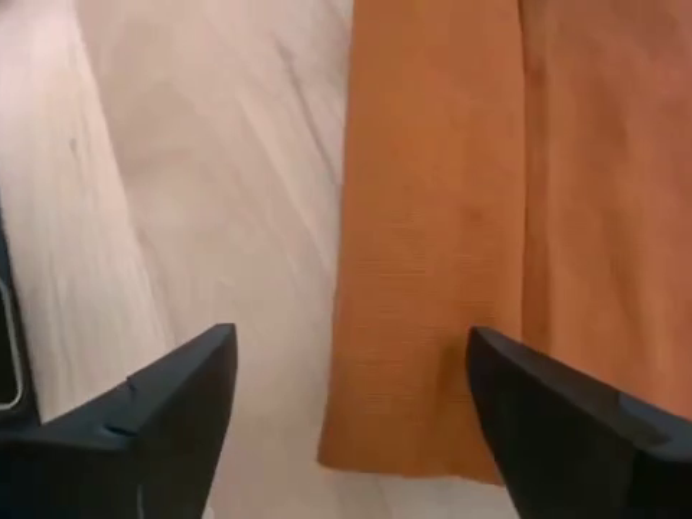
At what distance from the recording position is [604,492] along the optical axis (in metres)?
0.07

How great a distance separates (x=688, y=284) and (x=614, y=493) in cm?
9.3

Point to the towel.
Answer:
[541, 216]

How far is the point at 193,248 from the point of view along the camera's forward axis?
152 millimetres

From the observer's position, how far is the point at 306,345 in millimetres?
143

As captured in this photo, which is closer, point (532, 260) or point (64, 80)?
point (532, 260)

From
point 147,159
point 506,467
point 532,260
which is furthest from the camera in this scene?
point 147,159

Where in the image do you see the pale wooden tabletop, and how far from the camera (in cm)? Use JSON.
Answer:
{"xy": [195, 172], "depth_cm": 16.0}

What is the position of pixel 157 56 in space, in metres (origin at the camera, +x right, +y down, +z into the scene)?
(-0.073, -0.078, 0.174)

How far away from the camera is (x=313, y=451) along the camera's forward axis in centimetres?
13.4

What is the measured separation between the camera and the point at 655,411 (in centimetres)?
7.1

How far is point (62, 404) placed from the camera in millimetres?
139

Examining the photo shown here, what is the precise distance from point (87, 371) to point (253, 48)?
0.421 feet

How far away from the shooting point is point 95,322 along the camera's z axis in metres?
0.15

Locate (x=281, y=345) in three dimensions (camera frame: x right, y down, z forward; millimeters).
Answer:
(-20, 26, 143)

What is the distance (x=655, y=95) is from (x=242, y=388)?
0.507ft

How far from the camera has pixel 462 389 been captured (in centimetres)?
12.0

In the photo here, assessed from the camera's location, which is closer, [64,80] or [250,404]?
[250,404]
